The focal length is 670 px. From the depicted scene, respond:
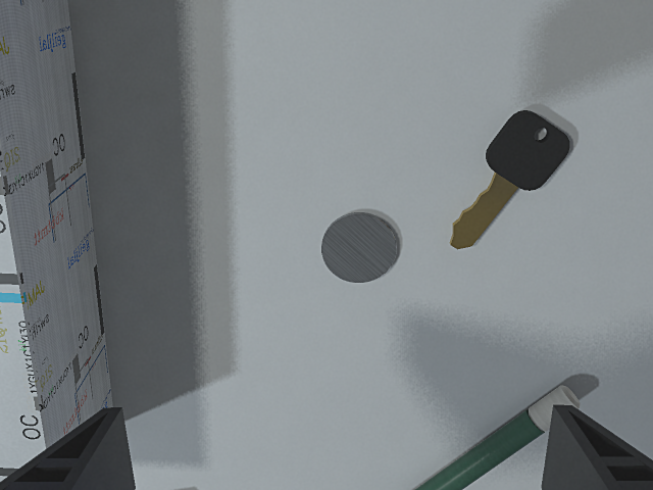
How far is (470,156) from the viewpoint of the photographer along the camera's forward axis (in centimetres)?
18.5

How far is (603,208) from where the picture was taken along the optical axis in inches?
7.48

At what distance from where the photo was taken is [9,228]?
14.4cm

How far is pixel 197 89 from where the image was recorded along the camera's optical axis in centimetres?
17.8

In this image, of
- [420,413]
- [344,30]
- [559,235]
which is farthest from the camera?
[420,413]

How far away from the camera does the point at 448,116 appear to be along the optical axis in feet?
0.592

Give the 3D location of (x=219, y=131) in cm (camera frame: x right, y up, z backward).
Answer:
(-2.9, 3.1, -18.3)

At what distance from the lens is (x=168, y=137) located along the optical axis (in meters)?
0.184

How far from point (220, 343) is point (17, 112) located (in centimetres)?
9.5

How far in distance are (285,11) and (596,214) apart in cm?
10.3

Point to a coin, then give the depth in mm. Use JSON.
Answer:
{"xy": [358, 247], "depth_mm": 194}

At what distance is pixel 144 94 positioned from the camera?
17.9 centimetres

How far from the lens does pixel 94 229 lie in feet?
0.640

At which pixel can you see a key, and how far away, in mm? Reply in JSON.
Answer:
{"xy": [512, 170], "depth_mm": 183}

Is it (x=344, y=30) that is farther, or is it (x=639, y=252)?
(x=639, y=252)

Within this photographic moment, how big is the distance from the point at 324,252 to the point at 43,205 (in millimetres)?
77

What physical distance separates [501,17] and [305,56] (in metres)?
0.051

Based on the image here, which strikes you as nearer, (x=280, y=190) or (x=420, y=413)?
(x=280, y=190)

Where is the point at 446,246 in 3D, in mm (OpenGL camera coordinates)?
(35, 0, -195)
